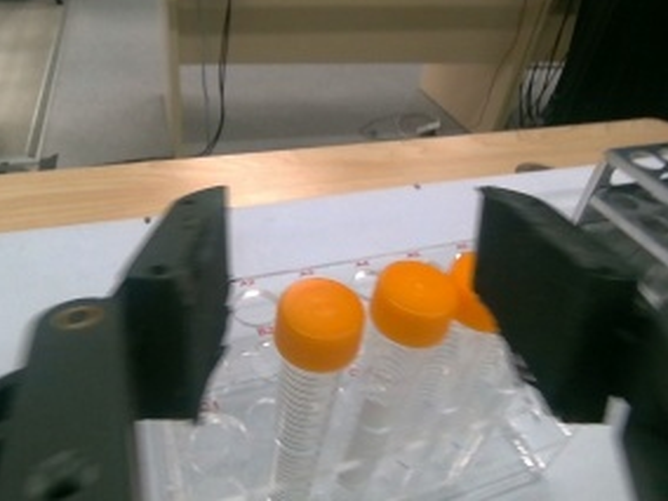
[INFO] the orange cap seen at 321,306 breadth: 20 millimeters
